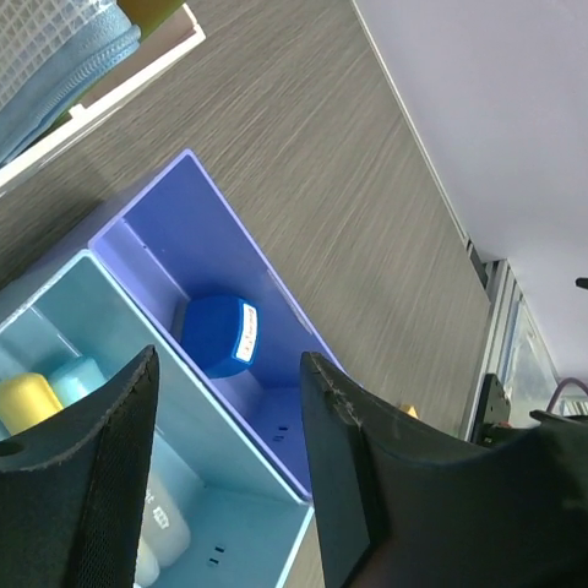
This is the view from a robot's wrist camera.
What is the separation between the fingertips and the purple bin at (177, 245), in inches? 5 in, roughly.
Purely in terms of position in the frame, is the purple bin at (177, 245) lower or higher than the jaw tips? In the frame, the purple bin at (177, 245) appears higher than the jaw tips.
